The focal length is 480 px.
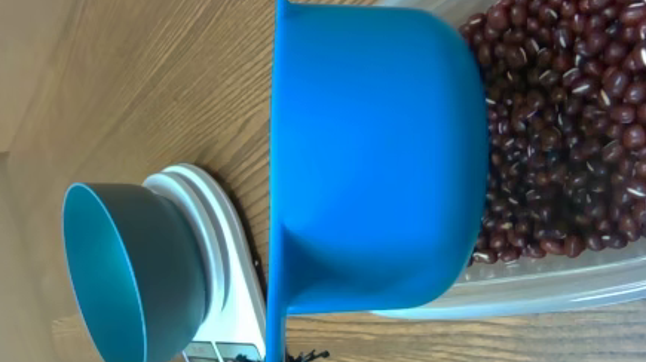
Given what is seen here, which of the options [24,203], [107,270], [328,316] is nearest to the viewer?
[328,316]

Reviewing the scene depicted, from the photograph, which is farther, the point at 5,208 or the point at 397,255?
the point at 5,208

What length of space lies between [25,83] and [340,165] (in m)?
0.812

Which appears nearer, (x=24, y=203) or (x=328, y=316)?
(x=328, y=316)

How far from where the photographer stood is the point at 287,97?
0.321 ft

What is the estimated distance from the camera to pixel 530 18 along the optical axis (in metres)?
0.171

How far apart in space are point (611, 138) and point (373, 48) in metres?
0.096

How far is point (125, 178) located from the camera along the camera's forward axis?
0.551m

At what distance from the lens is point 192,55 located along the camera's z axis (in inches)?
15.97

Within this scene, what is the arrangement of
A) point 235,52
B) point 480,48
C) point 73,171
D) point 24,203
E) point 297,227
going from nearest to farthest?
point 297,227 → point 480,48 → point 235,52 → point 73,171 → point 24,203

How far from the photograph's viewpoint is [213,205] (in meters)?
0.375

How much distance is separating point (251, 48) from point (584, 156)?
0.801ft

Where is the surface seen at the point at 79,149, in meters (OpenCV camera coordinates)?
(-0.341, -0.045, 0.653)

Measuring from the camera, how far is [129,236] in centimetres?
31.7

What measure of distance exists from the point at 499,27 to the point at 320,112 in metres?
0.108

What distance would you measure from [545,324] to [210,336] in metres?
0.288

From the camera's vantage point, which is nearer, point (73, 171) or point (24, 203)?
point (73, 171)

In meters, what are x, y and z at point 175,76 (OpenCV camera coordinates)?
(-0.132, -0.094, 0.430)

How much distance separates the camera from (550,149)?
0.567 feet

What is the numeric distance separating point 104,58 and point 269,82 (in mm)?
299

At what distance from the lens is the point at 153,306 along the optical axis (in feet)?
1.036

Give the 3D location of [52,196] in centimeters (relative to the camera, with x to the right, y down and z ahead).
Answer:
(-47.0, 2.7, 80.0)

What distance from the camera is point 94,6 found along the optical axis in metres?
0.536
